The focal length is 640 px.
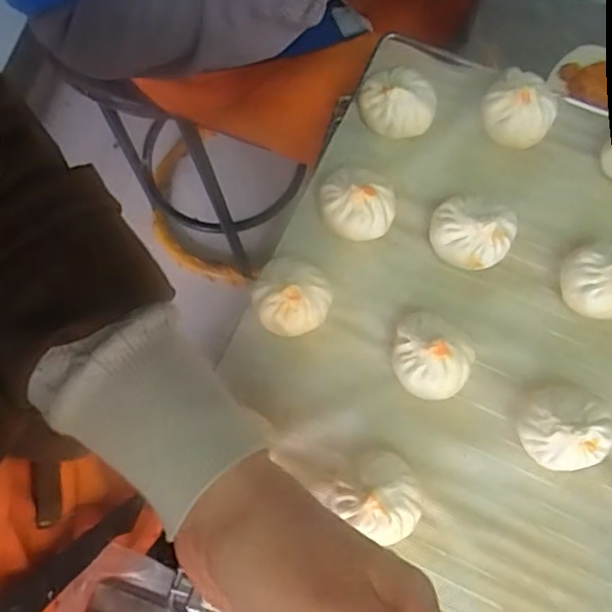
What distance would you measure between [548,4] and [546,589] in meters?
0.503

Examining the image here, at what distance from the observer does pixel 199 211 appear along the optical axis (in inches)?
53.18

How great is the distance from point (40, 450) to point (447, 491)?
0.258 metres

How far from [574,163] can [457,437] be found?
0.731ft

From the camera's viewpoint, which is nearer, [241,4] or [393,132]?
[241,4]

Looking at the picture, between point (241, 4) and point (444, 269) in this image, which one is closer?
point (241, 4)

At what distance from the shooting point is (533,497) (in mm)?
414

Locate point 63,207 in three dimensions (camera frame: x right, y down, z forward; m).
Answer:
(-0.092, -0.037, 0.242)

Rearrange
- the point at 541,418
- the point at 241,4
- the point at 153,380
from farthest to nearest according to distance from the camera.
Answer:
the point at 541,418 > the point at 241,4 > the point at 153,380

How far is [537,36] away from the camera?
616mm

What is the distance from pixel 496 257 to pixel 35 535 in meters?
0.340

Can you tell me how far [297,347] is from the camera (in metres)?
0.463

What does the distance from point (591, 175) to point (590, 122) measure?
0.155 feet

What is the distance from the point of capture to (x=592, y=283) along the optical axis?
1.373 ft

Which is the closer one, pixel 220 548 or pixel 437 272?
pixel 220 548

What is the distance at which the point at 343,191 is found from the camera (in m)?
0.441

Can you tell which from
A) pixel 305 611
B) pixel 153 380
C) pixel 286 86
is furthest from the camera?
pixel 286 86

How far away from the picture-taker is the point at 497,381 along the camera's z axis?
17.11 inches

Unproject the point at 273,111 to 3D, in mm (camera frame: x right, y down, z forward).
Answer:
(-32, -192, 631)

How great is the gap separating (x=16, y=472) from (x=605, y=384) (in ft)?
1.222

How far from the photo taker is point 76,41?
384mm

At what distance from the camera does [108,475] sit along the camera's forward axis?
0.490 metres

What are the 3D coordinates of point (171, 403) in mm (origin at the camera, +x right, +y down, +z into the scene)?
(-47, 34, 225)
